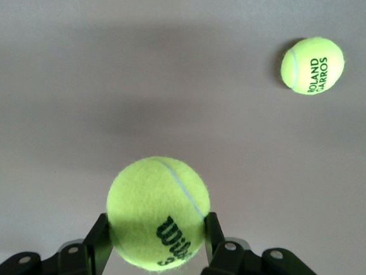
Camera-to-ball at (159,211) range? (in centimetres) 12.1 centimeters
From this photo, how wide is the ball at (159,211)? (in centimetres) 5.6 centimeters
